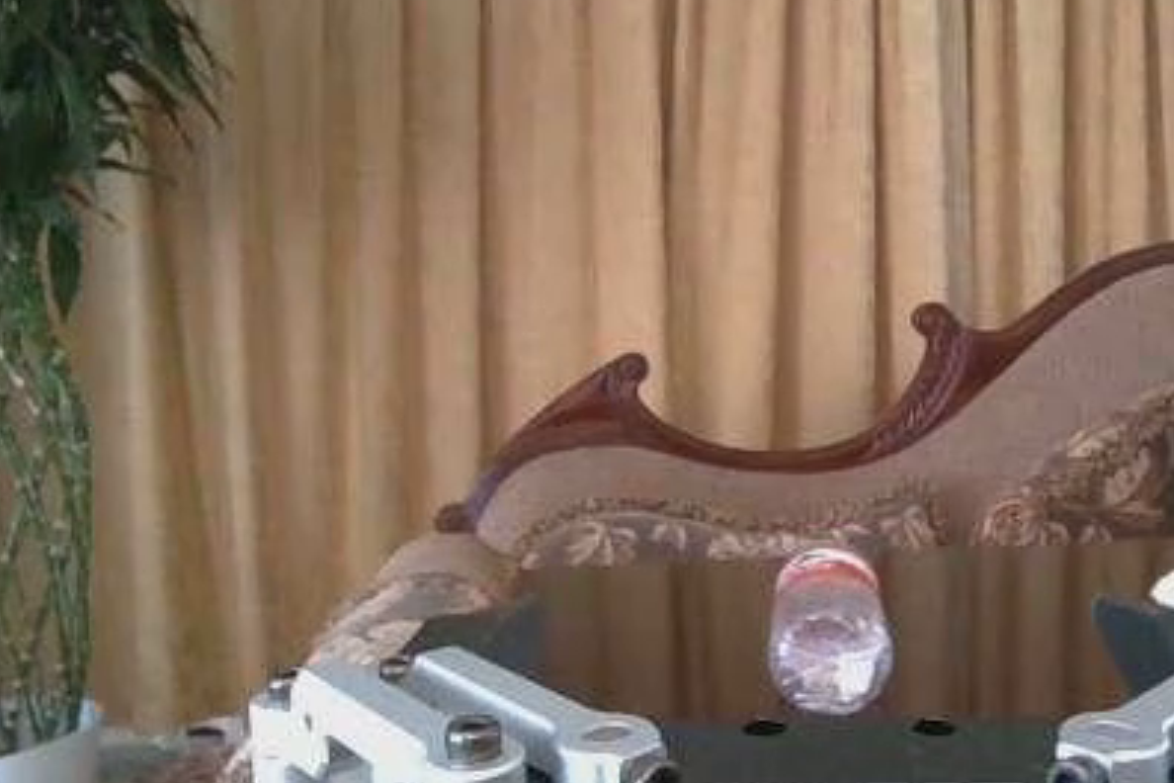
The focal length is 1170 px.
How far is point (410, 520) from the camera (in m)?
2.57
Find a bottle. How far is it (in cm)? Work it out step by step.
Pixel: (828, 630)
Edges: (769, 630), (890, 630)
Apparent span = 890 − 769 = 121 px
Physical span ≈ 6.5 cm
Depth = focal length × physical span ÷ apparent span = 1170 × 6.5 ÷ 121 = 62.9 cm
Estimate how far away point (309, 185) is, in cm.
249.2
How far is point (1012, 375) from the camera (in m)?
2.16
